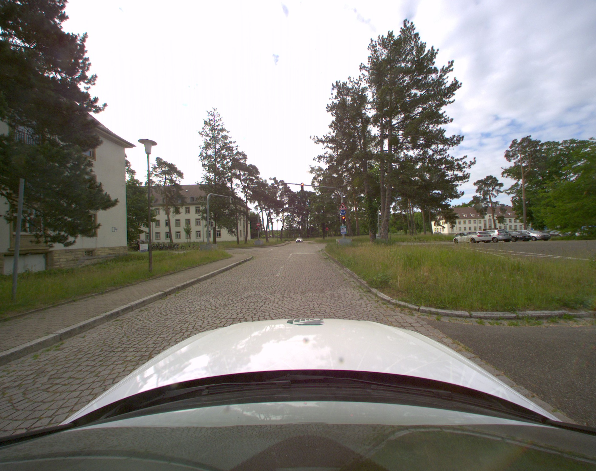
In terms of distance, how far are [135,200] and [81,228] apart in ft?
87.9

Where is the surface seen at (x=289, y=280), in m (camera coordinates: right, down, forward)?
(-0.44, 1.62, 7.87)

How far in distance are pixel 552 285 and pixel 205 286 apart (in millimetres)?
9294

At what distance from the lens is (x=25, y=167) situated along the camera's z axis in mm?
7518

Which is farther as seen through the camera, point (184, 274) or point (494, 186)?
point (494, 186)

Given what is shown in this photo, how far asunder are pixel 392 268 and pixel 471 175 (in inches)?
806

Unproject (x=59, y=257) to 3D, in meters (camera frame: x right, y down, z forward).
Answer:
(-18.92, 1.81, 17.39)

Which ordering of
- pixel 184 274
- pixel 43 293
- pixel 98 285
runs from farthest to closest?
pixel 184 274
pixel 98 285
pixel 43 293

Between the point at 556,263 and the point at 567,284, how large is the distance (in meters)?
1.53

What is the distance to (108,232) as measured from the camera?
21805 millimetres

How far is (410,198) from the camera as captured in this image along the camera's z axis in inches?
1060

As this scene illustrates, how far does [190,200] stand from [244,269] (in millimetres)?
62478

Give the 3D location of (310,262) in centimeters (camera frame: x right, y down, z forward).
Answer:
(50, 166, 1324)

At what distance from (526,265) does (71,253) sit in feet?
90.9

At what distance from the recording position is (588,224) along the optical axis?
23921 millimetres

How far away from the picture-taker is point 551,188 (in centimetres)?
2414

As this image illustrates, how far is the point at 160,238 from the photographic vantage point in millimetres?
64080

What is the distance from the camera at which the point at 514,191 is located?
7389 cm

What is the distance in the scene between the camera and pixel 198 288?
7462mm

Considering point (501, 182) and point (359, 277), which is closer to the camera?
point (359, 277)

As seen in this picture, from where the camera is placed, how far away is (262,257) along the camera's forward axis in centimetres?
1808

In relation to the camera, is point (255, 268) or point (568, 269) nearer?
point (568, 269)

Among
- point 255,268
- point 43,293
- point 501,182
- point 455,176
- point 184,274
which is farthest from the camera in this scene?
point 501,182
